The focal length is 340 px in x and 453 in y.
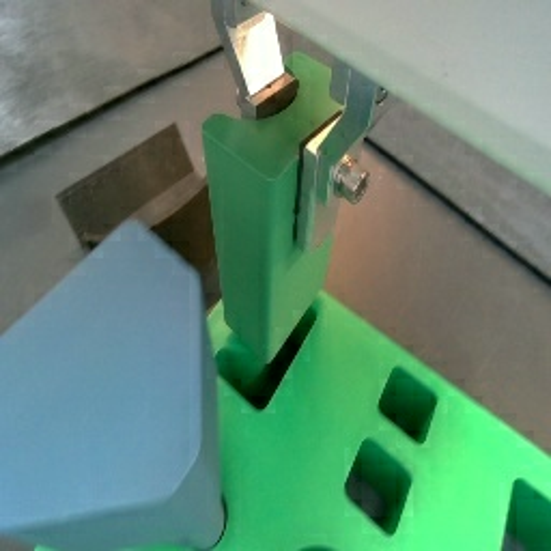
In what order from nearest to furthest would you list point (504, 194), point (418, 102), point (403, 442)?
point (418, 102) → point (403, 442) → point (504, 194)

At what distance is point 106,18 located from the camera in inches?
15.73

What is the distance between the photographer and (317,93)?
13.6 cm

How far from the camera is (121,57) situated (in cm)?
40.8

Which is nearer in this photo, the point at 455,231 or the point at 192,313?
the point at 192,313

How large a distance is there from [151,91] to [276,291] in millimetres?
360

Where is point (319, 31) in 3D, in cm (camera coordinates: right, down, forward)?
(1.2, -4.3, 7.7)

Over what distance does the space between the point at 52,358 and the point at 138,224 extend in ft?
0.129

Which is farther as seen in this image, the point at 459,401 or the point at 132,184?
the point at 132,184

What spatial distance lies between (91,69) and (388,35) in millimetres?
424

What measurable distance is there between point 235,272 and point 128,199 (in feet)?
0.653

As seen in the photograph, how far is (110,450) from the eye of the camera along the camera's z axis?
0.077 m

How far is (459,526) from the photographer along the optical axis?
0.521 feet

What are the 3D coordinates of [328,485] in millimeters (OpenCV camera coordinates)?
(29, 78, 167)

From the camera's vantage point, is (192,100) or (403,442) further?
(192,100)

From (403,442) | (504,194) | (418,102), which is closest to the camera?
(418,102)

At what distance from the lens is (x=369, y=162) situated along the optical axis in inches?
14.22

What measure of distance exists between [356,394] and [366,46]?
14.9cm

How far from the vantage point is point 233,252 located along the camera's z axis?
152 millimetres

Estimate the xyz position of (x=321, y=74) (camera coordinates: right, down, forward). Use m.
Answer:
(0.023, -0.066, 0.144)

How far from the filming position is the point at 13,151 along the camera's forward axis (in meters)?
0.357

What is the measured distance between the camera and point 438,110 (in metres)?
0.066
